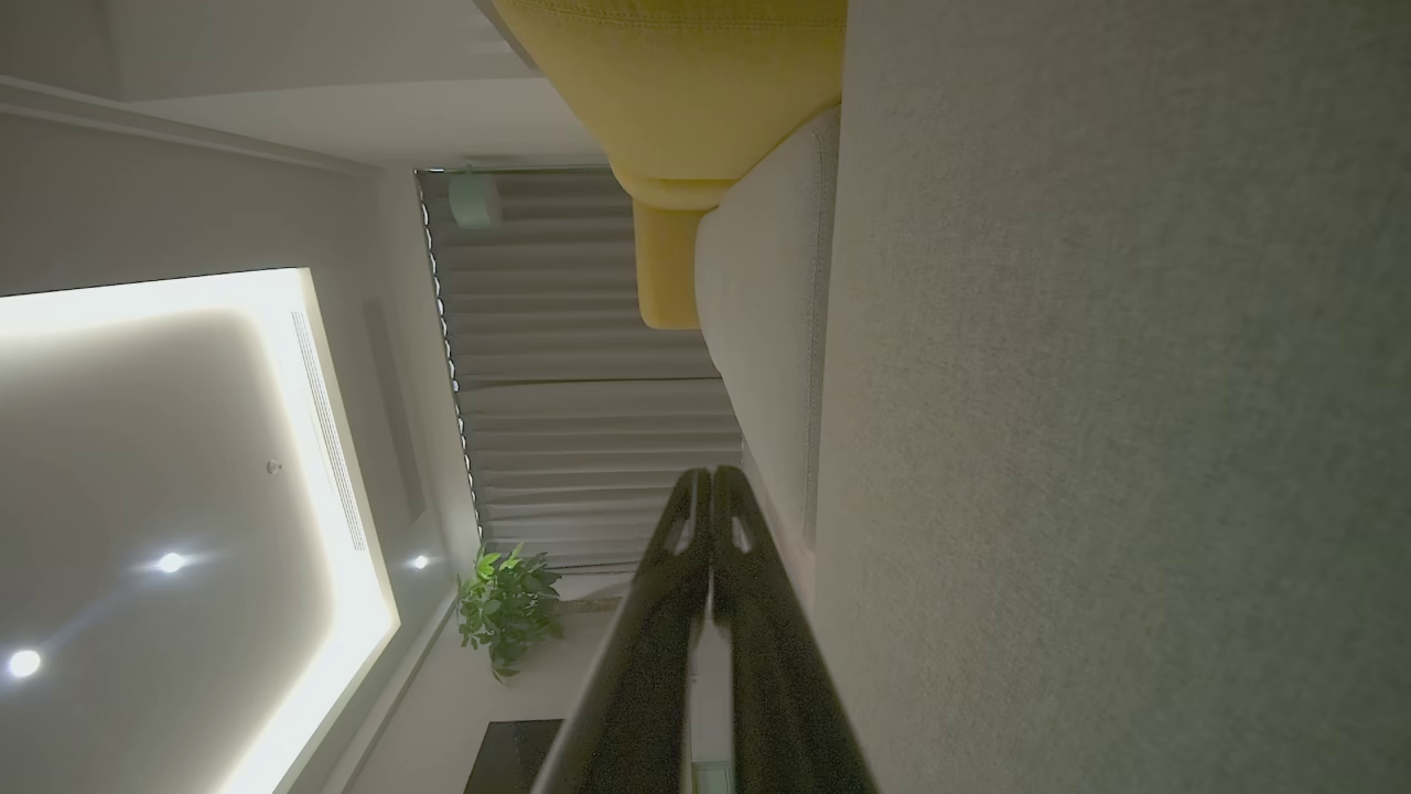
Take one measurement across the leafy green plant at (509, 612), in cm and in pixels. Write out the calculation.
Physical span ≈ 78.8 cm
Edge pixels: (506, 553), (513, 674)
Span in pixels = √((513 − 506)² + (674 − 553)²) = 121 px
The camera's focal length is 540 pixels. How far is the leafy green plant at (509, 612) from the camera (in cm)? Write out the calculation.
Distance from the camera = focal length × physical span ÷ span in pixels = 540 × 78.8 ÷ 121 = 351.7 cm
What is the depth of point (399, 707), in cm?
319.1
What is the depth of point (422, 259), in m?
3.60
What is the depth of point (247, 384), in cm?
222.4
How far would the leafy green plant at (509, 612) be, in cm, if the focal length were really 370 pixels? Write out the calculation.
Distance from the camera = focal length × physical span ÷ span in pixels = 370 × 78.8 ÷ 121 = 241.0 cm
